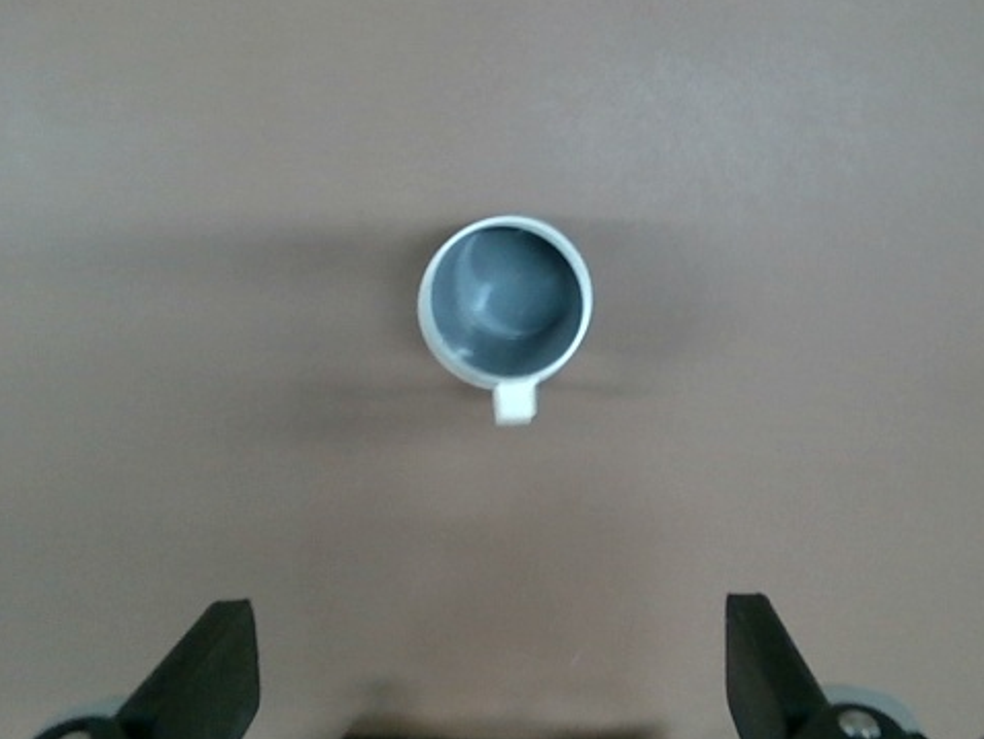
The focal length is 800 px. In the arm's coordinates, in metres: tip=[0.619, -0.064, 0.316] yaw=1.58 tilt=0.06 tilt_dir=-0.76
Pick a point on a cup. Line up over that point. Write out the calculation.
Cup: at (503, 297)
Spot straight below the gripper: (539, 351)
Gap right in the picture ≈ -0.022 m
Gap up in the picture ≈ 0.025 m
Picture right, in the arm's axes = (cos(yaw), sin(yaw)) = (cos(1.58), sin(1.58)) = (-0.009, 1.000)
Picture up, in the arm's axes = (-sin(yaw), cos(yaw)) = (-1.000, -0.009)
Move = gap right · picture right + gap up · picture up = -0.022 · (-0.009, 1.000) + 0.025 · (-1.000, -0.009) = (-0.025, -0.022) m
Goal = tip + move = (0.619, -0.064) + (-0.025, -0.022) = (0.594, -0.086) m
Distance to move = √((-0.025)² + (-0.022)²) = 0.033 m
Lined up to begin with (within 0.02 m)? 0.033 ≥ 0.02, so no
